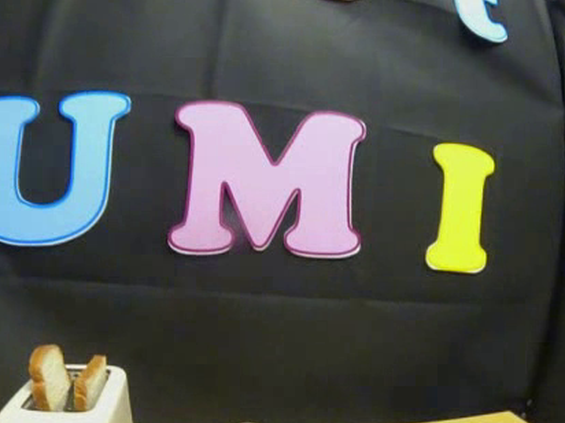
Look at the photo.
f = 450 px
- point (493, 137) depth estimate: 95.6 centimeters
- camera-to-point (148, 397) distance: 69.0 centimeters
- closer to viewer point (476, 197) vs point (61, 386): point (61, 386)
